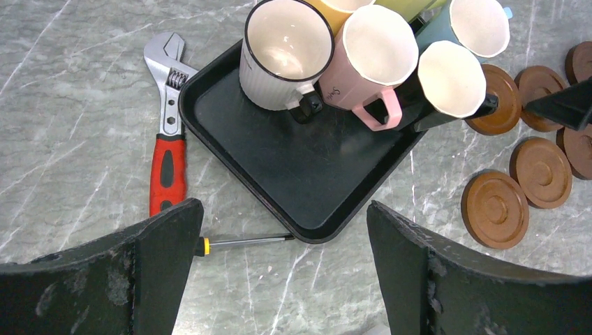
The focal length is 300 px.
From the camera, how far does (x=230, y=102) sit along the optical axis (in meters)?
0.360

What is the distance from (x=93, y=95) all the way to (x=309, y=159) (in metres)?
0.253

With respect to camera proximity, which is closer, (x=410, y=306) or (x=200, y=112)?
(x=410, y=306)

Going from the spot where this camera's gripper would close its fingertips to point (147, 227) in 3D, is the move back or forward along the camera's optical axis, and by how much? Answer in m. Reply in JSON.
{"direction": "back", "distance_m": 0.048}

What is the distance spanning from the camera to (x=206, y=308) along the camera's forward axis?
32.3 cm

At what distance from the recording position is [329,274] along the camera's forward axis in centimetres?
36.2

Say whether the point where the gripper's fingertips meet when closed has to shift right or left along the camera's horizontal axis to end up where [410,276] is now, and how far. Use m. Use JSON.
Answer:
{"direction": "right", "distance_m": 0.042}

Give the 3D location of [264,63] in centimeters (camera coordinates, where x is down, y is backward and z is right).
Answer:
(-11.5, -32.6, -3.3)

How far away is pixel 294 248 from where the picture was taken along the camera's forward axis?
356 millimetres

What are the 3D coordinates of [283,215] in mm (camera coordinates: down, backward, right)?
(52, -342, -14)

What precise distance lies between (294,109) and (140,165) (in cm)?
18.0

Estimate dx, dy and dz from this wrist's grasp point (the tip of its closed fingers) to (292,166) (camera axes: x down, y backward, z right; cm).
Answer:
(-2.1, -21.9, 0.3)

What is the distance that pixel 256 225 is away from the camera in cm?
35.0

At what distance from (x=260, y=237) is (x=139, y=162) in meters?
0.157

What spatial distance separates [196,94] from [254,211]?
150 millimetres

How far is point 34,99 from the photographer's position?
0.313 m

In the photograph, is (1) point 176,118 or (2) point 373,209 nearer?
(2) point 373,209

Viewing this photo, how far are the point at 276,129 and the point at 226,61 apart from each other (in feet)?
0.320

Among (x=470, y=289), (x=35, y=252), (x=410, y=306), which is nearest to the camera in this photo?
(x=470, y=289)

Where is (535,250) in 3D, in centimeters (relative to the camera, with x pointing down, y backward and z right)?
(12.1, -44.2, 35.6)

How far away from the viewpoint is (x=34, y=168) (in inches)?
11.94

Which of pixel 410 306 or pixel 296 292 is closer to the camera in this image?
pixel 410 306

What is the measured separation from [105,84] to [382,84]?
0.297 m

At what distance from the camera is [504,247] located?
41.7cm

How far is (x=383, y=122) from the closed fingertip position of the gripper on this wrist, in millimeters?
217

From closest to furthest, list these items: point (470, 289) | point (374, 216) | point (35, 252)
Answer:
1. point (470, 289)
2. point (374, 216)
3. point (35, 252)

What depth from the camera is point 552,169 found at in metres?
0.462
